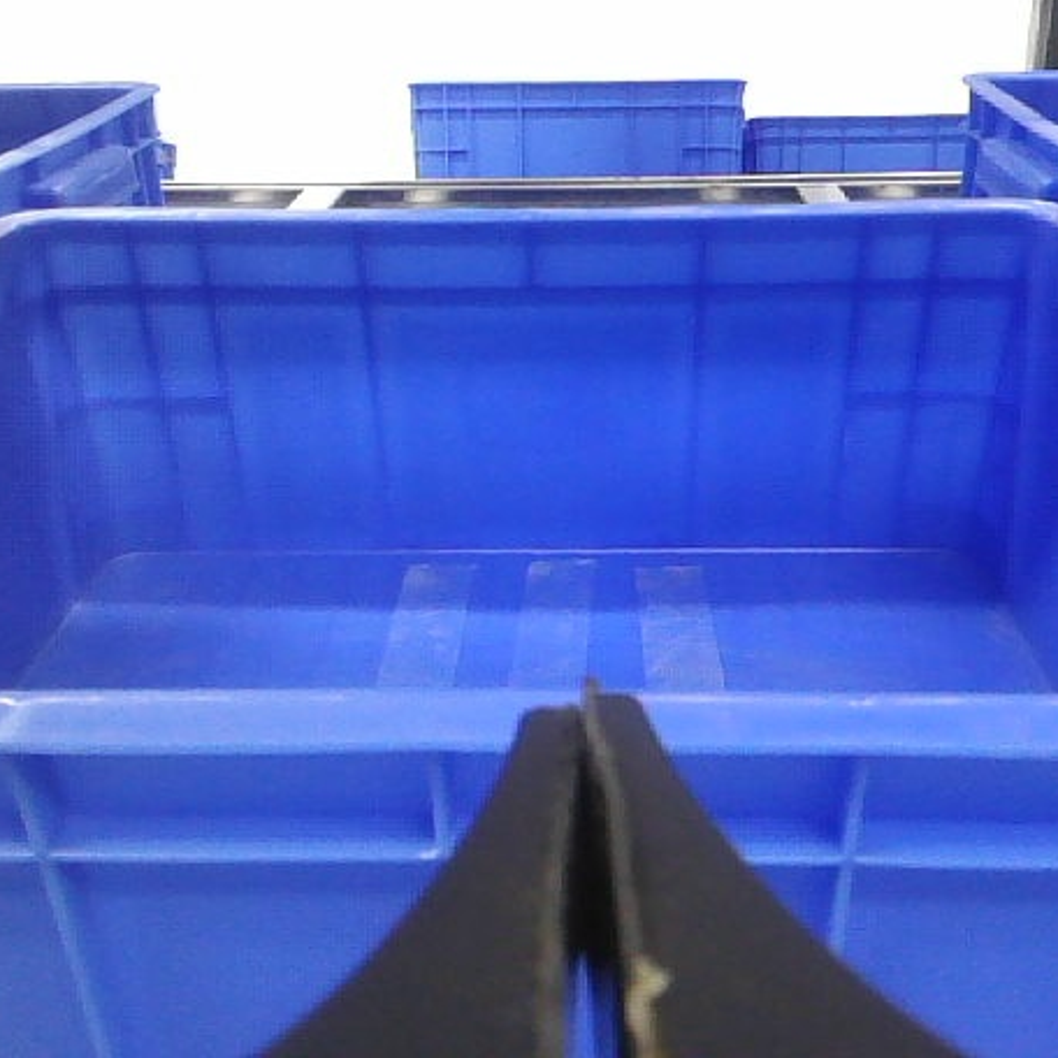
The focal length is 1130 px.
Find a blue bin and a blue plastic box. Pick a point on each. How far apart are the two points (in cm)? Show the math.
Blue bin: pixel (843, 142), depth: about 149.6 cm
Blue plastic box: pixel (639, 128), depth: about 128.5 cm
Offset in the image plane: about 28.3 cm
Depth offset = 149.6 - 128.5 = 21.1 cm
Distance = sqrt(offset in the image plane^2 + depth offset^2) = sqrt(28.3^2 + 21.1^2) = 35.3 cm
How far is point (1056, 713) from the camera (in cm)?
17.9
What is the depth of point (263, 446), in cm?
48.8
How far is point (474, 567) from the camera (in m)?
0.494
